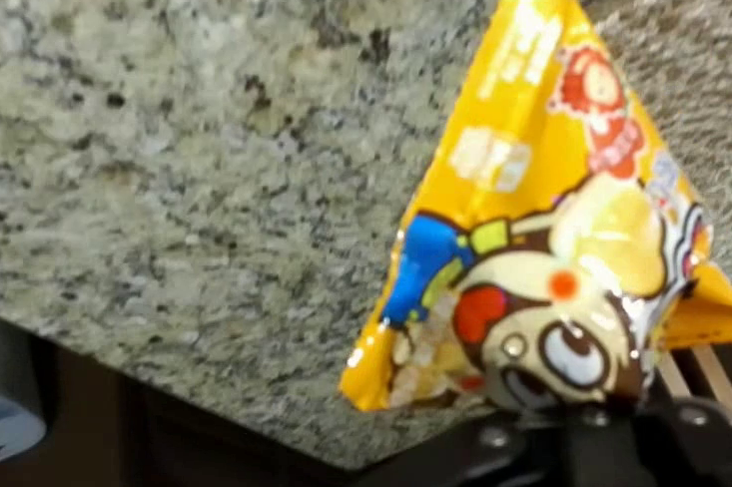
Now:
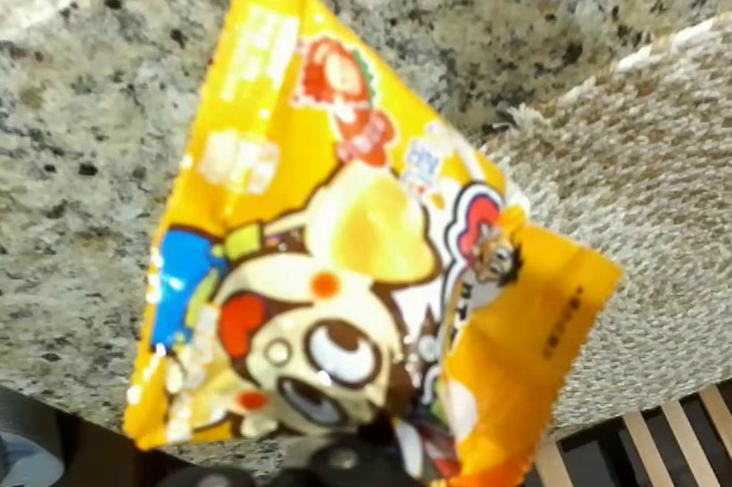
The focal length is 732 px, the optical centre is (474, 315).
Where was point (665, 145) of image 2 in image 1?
[681, 83]
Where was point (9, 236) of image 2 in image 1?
[33, 168]
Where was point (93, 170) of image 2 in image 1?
[121, 101]
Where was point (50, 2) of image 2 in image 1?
out of view
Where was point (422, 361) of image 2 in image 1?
moved
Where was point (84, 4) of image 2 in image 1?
out of view
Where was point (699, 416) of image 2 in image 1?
[687, 365]
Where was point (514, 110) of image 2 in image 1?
hidden
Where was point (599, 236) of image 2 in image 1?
hidden
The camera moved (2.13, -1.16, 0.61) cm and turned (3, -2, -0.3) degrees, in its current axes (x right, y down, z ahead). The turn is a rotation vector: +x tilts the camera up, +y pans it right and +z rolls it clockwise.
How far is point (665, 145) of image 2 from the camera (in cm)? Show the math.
Match in image 1: (681, 83)
Lens distortion: small
Corrected for the turn = (681, 83) rotated by (-3, 2, 0.3) degrees = (707, 123)
Shift in x = 707 - 665 = 42 px
Pixels from centre = 707 - 474 = 233 px
Depth = (focal length * move right - pixels from centre * move ahead) / shift = (732 * 2.13 - 233 * 0.61) / 42 = (1559.16 - 142.13) / 42 = 1417.03 / 42 = 33.7 cm
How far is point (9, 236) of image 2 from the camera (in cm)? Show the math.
Match in image 1: (33, 168)
Lens distortion: small
Corrected for the turn = (33, 168) rotated by (-3, 2, 0.3) degrees = (72, 208)
Shift in x = 72 - 9 = 63 px
Pixels from centre = 72 - 474 = -402 px
Depth = (focal length * move right - pixels from centre * move ahead) / shift = (732 * 2.13 - (-402) * 0.61) / 63 = (1559.16 - (-245.22)) / 63 = 1804.38 / 63 = 28.6 cm
